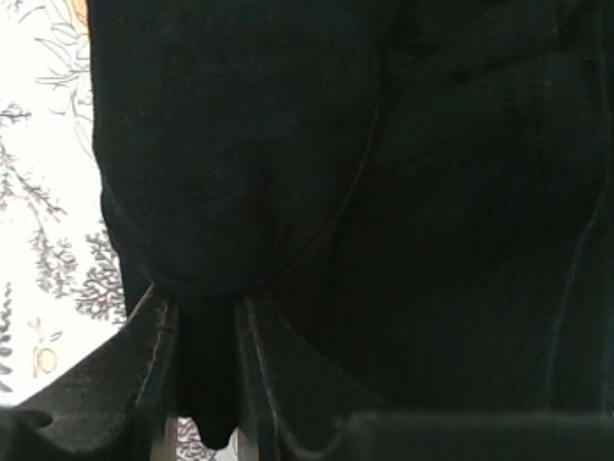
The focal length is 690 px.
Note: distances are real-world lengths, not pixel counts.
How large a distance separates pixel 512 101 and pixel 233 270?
58 millimetres

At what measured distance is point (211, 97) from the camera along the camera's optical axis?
0.120m

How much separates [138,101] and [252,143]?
22 mm

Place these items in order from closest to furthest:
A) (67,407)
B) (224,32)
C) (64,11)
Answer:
(67,407)
(224,32)
(64,11)

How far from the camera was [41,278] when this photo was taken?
0.202 metres

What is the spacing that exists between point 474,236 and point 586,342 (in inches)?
1.05

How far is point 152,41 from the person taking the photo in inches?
4.68

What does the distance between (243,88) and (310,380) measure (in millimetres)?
54

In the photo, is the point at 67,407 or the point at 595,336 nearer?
the point at 67,407

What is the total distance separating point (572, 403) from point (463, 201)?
0.041 m

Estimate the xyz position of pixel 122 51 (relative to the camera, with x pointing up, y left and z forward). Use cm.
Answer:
(3.2, 3.3, 12.1)

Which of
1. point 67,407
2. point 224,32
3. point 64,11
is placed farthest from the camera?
point 64,11

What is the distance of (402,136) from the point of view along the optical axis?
133 mm

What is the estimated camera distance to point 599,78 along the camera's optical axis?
0.126m

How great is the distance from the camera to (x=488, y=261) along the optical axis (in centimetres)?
12.9

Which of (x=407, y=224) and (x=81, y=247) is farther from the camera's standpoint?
(x=81, y=247)

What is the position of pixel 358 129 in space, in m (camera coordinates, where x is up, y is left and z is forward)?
(0.018, -0.009, 0.126)

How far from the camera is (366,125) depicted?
0.418ft

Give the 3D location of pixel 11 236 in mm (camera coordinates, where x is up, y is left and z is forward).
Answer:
(-2, 92, 207)

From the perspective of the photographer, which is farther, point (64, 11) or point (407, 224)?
point (64, 11)

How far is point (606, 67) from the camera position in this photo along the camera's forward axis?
128mm

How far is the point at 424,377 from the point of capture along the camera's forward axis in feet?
0.441
